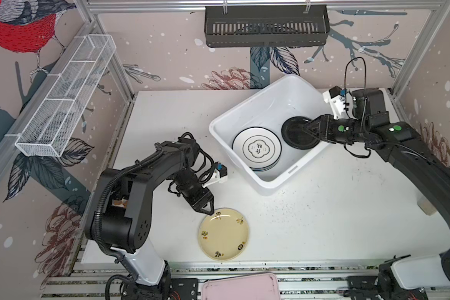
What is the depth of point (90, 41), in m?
0.929
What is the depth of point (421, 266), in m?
0.558
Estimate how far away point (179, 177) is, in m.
0.752
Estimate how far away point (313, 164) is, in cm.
99.6
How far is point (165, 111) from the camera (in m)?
1.188
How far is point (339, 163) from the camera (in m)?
0.999
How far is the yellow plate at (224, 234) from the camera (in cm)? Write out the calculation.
True span ≈ 15.6 cm
Edge pixels: (200, 246), (247, 222)
Span in pixels = √((247 − 200)² + (246 − 222)²) = 53 px
Focal length ≈ 280 px
Depth = focal length × true span ÷ span in pixels = 280 × 15.6 ÷ 53 = 82.4 cm
